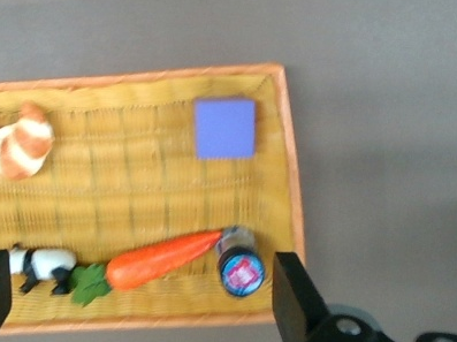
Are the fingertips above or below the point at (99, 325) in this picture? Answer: above
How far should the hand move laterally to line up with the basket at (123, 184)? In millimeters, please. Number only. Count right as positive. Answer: -46
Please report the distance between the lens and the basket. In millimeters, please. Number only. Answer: 545
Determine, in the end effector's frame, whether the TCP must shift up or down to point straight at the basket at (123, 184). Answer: down
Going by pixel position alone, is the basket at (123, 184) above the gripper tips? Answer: yes
